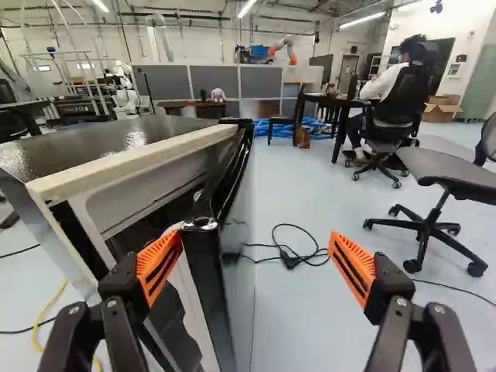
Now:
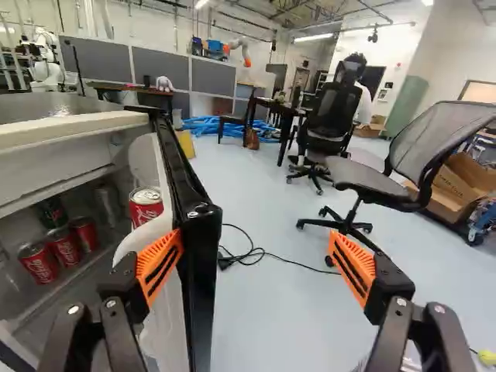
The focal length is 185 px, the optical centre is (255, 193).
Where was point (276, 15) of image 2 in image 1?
[318, 5]
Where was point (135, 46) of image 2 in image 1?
[192, 64]
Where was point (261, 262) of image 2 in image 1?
[328, 263]
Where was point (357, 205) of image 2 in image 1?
[443, 203]
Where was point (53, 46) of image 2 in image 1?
[129, 75]
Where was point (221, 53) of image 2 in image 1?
[265, 56]
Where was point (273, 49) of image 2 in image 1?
[317, 41]
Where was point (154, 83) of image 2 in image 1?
[209, 96]
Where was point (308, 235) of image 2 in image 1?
[379, 237]
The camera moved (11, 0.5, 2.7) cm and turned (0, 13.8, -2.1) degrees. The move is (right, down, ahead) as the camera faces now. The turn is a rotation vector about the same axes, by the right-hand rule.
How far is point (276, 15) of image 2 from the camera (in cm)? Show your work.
Same point in image 1: (318, 5)
Lens distortion: too large to triangulate
Estimated depth ~ 654.8 cm
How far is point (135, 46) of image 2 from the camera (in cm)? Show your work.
Same point in image 1: (192, 64)
Lens distortion: small
With the camera's turn undone = (192, 64) rotated by (0, -13.8, 2.1) degrees = (142, 45)
Shift in x = 142 - 135 = 7 px, too small to triangulate
Estimated depth ~ 259.7 cm
